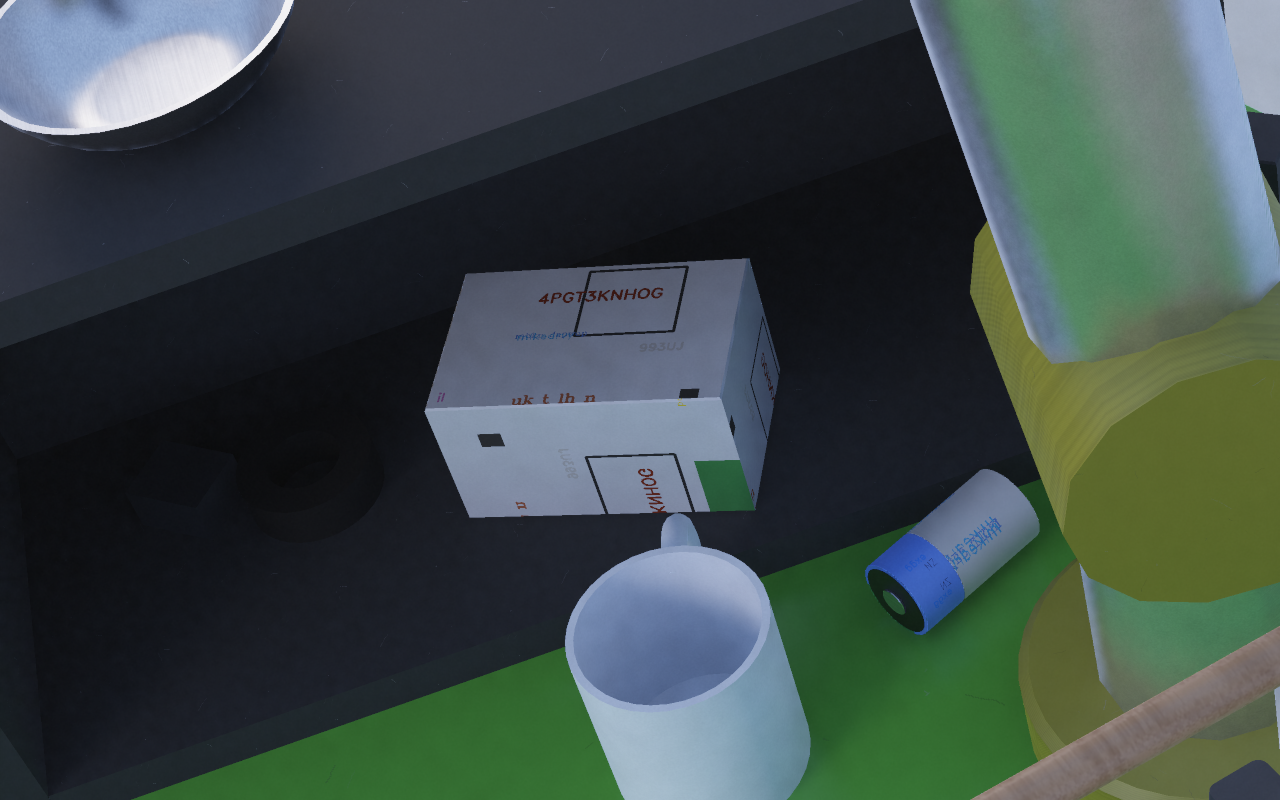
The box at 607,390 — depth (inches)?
38.0
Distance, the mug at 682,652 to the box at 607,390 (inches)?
4.1
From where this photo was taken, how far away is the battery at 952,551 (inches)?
37.1
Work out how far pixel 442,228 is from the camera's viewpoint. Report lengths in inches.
42.9
